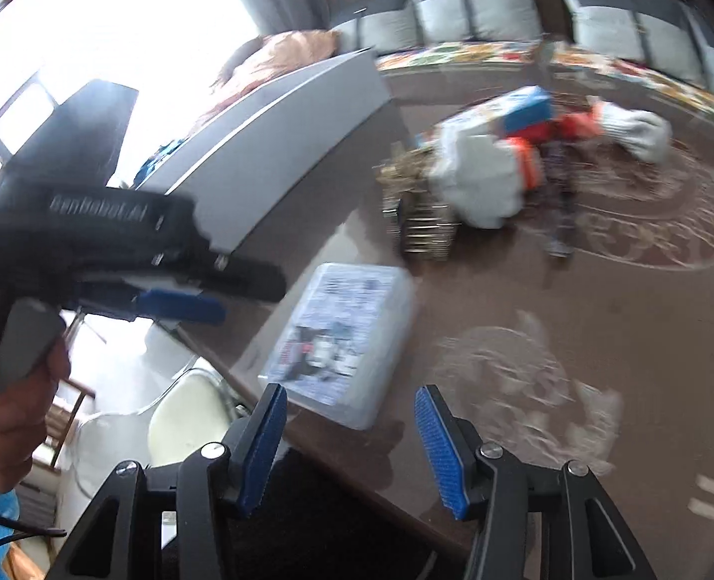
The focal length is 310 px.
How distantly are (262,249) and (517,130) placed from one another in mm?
276

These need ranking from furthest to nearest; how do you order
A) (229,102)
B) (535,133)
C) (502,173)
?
(229,102)
(535,133)
(502,173)

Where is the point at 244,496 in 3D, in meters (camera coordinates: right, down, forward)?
(-0.028, 0.050, 0.060)

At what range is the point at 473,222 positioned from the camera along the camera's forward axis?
0.194 meters

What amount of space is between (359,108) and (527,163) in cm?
31.0

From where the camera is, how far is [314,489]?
148 millimetres

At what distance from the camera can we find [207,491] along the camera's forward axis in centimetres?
5.4

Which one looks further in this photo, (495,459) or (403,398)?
(403,398)

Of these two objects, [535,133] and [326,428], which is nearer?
[326,428]

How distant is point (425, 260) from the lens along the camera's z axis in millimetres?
214

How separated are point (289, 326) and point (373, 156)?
248 mm

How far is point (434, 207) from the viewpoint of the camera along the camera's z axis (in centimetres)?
19.7

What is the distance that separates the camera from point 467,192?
0.597 ft

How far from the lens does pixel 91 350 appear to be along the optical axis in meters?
1.587

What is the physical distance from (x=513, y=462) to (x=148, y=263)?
0.401ft

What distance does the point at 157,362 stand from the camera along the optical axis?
1.221 m

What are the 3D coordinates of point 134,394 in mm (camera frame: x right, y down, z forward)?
(-1091, 492, 1155)

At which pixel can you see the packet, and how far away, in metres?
(343, 339), 0.158 metres
